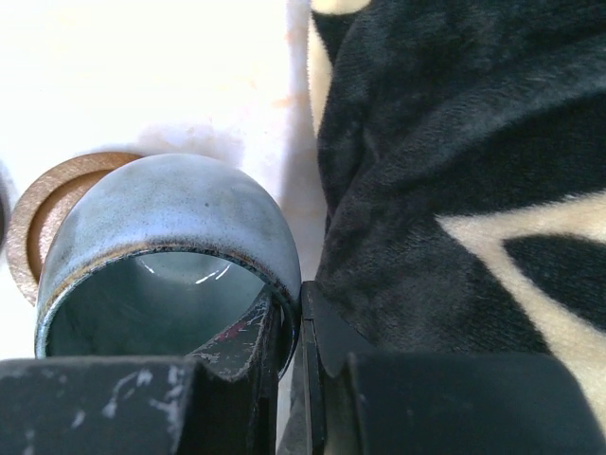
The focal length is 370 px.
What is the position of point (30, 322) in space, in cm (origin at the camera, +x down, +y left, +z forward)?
(5.4, 15.9, 21.4)

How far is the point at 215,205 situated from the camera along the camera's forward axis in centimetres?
11.6

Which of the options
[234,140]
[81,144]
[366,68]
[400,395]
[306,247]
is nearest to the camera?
[400,395]

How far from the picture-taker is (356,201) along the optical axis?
0.634 ft

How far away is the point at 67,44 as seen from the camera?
0.19 meters

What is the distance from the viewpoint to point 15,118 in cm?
19.2

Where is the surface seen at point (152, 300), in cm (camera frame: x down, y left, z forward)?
(3.0, 6.5, 16.1)

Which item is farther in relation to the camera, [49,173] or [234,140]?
[234,140]

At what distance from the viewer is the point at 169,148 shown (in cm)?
22.4

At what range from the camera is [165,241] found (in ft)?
0.33

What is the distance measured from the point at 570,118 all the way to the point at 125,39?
8.46 inches

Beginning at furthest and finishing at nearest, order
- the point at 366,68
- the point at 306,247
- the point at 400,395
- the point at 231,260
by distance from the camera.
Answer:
1. the point at 306,247
2. the point at 366,68
3. the point at 231,260
4. the point at 400,395

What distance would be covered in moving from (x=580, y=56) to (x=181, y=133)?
0.638 feet

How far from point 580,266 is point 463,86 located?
7.4 centimetres

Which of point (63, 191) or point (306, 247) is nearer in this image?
point (63, 191)

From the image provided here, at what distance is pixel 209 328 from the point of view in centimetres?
16.4

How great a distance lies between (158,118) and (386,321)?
0.562 ft

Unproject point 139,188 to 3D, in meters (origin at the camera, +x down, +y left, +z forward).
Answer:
(-0.013, 0.050, 0.112)

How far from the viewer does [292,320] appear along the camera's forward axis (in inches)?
4.94

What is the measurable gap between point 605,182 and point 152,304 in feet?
0.56

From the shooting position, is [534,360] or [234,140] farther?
[234,140]

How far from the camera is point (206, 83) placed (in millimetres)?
224
